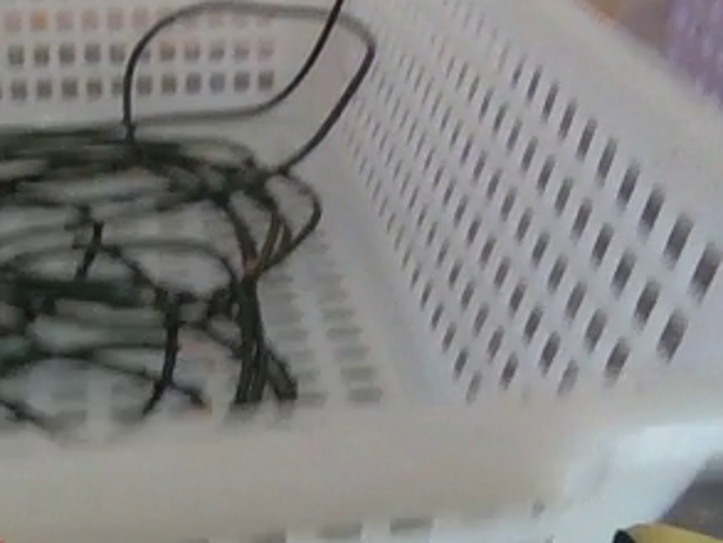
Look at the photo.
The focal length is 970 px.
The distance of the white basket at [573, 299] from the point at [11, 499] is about 0.142 meters.
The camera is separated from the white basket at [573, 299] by 0.222 meters.
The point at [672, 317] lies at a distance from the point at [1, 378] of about 0.184 meters.
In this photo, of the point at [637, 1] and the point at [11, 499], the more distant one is the point at [637, 1].
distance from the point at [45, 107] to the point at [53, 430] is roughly 0.182 meters
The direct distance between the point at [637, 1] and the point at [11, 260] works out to 0.340 meters.
